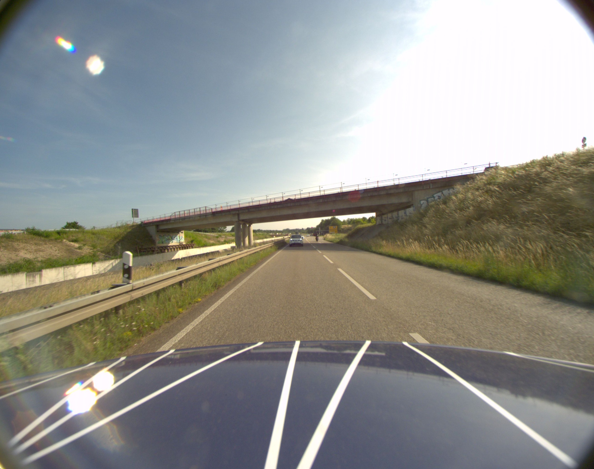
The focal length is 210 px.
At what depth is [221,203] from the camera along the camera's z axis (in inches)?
1684

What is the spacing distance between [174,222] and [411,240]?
56.6 meters

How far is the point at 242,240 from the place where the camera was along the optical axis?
4316 cm

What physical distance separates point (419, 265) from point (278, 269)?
6.66 meters

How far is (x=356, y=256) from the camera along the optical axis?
47.4 ft

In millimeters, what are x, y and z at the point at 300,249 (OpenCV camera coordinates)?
(202, 1329, 21303)

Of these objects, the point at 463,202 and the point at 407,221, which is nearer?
the point at 463,202

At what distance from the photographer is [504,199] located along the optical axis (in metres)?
12.9

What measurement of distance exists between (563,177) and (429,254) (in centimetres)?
864

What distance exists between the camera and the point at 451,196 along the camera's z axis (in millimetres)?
19329

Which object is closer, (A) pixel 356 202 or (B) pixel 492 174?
(B) pixel 492 174

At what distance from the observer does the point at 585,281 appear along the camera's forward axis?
4500 millimetres

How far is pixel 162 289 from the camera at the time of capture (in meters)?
4.56

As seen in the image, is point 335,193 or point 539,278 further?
point 335,193

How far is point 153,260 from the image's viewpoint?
44.6 meters

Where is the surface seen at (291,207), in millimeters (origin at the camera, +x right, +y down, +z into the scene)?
(-1190, -4948, 35276)

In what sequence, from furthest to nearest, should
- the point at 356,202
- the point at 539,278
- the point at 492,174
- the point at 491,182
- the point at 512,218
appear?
the point at 356,202, the point at 492,174, the point at 491,182, the point at 512,218, the point at 539,278

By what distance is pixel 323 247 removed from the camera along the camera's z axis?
2403 cm

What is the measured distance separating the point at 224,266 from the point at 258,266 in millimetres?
2936

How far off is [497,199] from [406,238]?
6077 millimetres

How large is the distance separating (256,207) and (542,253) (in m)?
34.8

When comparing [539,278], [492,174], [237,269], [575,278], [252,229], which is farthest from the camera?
[252,229]

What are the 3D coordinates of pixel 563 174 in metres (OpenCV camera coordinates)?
(14.44, -3.40, 11.34)
